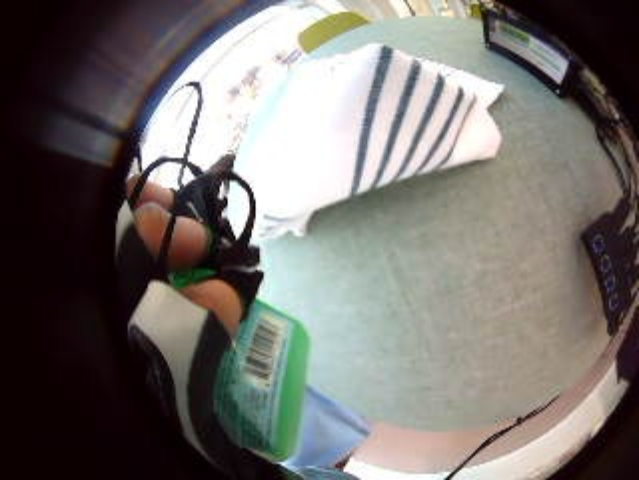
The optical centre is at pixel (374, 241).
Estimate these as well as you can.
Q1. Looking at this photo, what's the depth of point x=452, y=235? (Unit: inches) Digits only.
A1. 5

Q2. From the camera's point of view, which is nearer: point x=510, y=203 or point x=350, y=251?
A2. point x=510, y=203

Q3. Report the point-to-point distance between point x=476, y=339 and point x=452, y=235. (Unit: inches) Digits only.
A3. 4

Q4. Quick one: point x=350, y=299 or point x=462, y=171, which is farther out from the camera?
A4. point x=350, y=299

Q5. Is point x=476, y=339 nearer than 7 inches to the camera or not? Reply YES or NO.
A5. YES

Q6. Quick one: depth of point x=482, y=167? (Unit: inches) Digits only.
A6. 4

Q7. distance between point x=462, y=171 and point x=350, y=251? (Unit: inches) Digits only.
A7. 5

